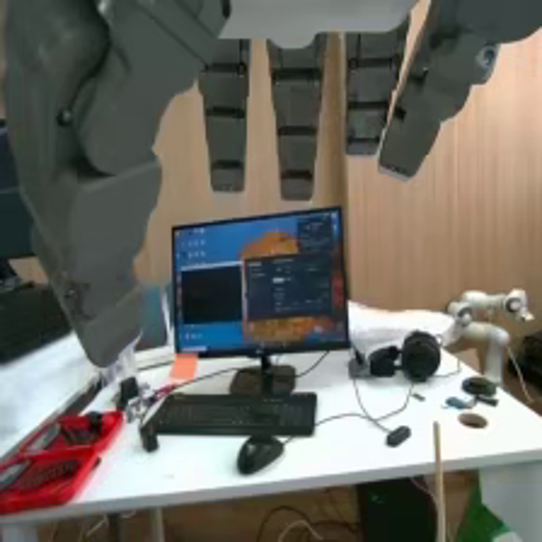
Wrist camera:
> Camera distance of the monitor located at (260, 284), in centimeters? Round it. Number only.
103
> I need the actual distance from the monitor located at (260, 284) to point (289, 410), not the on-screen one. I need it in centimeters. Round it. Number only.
30
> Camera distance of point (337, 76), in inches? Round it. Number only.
100
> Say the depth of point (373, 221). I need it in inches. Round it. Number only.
98
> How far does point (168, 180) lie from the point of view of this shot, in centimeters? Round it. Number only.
261
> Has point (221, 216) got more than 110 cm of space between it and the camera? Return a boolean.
True
